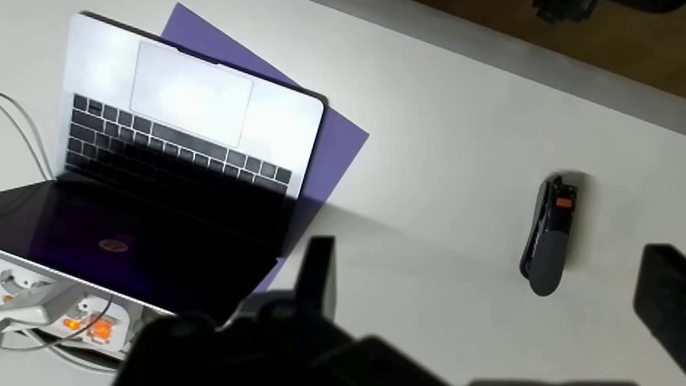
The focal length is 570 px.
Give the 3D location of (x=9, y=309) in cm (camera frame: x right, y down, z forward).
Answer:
(-38.2, 13.4, 68.1)

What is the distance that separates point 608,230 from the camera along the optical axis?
637 mm

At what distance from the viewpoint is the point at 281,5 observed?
0.622m

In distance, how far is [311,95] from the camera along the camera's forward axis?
0.649 meters

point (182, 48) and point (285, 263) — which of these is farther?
point (285, 263)

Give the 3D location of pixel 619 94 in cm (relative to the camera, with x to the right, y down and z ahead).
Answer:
(30.1, -10.8, 59.6)

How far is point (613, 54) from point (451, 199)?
35.81 inches

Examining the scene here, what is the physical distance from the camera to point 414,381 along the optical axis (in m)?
0.087

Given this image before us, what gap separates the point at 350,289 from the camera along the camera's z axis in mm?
727

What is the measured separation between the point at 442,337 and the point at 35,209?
1.629 feet

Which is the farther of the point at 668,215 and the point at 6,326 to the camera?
the point at 6,326

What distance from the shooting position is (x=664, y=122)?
0.590 meters

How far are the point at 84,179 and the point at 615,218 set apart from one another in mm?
645

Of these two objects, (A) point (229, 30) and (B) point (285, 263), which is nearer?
(A) point (229, 30)

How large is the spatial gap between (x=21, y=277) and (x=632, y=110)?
780 millimetres

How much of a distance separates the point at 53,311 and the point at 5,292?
131 millimetres

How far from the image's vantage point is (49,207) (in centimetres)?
65.1

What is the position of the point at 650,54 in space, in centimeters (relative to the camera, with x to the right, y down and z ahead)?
(73.4, -33.2, 130.3)

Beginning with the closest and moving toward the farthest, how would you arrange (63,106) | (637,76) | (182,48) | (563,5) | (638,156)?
(563,5)
(638,156)
(182,48)
(63,106)
(637,76)

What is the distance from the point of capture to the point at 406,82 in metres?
0.624

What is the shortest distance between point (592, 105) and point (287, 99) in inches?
13.24

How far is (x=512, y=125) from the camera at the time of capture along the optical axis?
0.618 meters

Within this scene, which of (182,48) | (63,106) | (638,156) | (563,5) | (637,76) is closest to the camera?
(563,5)
